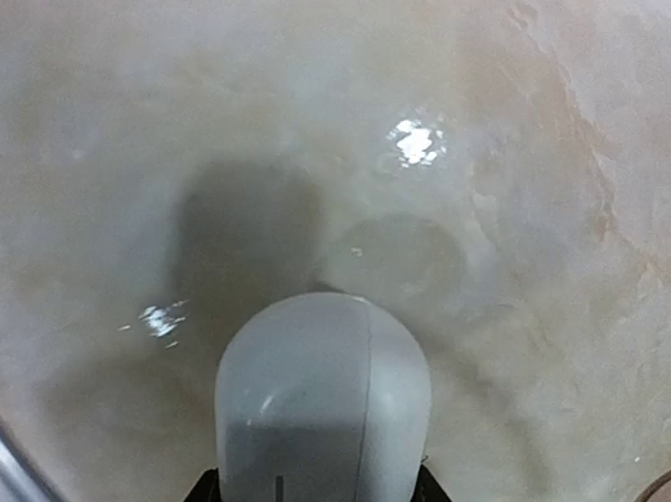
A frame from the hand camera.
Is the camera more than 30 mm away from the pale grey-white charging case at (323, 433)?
Yes

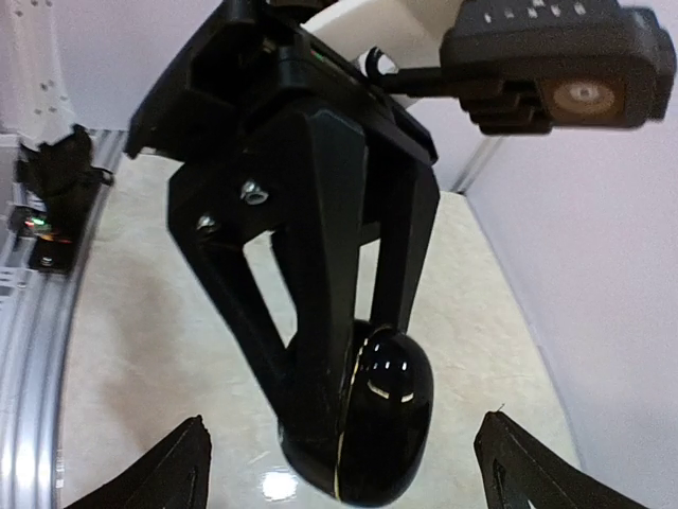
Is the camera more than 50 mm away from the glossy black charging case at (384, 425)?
Yes

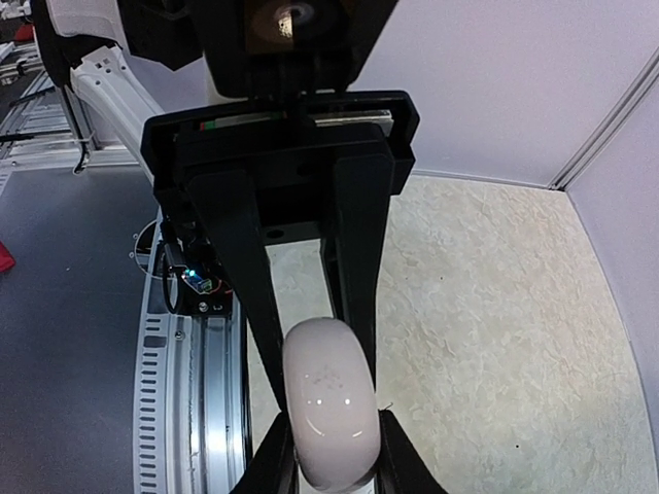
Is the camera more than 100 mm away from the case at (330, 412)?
No

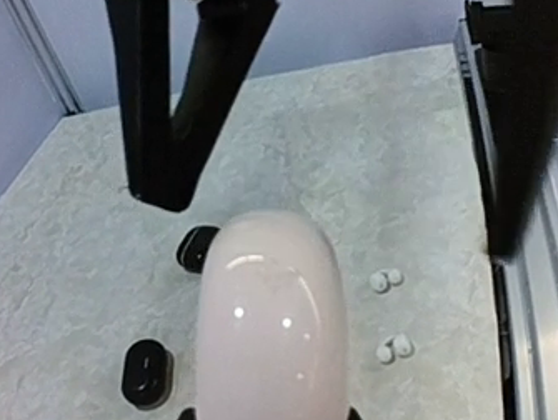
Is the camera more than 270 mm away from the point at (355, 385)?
Yes

